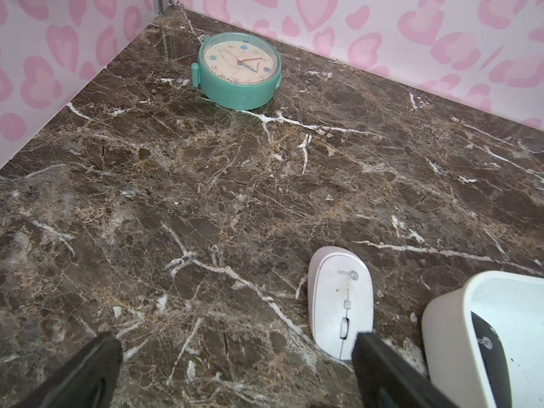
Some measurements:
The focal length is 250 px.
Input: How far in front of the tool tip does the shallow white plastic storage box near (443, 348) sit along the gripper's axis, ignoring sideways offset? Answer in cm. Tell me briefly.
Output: Approximately 7.3 centimeters.
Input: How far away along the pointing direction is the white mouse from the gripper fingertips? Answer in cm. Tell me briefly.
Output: Roughly 10.1 centimeters ahead of the tips.
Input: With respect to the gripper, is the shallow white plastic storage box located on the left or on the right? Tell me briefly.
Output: Should be right.
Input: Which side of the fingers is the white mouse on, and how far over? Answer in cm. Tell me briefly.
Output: About 9.5 centimeters right.
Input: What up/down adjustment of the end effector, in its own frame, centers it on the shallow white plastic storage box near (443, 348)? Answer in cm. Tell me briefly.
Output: Move 11.0 centimeters down.
